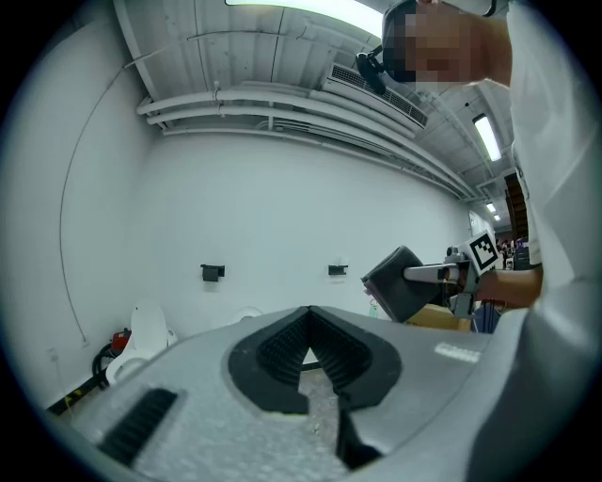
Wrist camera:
Is the camera more than 0.7 metres away from the spot at 335,272? Yes
the spot at 407,183 or the spot at 234,177 nearer to camera The spot at 234,177 is nearer.
The spot at 213,283 — depth, in meters? A rough figure will do. 1.1 metres, roughly.
Please report the distance between the lens and the spot at 277,205. I need it in meters. A rough figure will do. Roughly 1.3 metres.
How far away from the viewer does the spot at 279,173 sit, in meters? A rough figure will do. Looks like 1.4 metres.
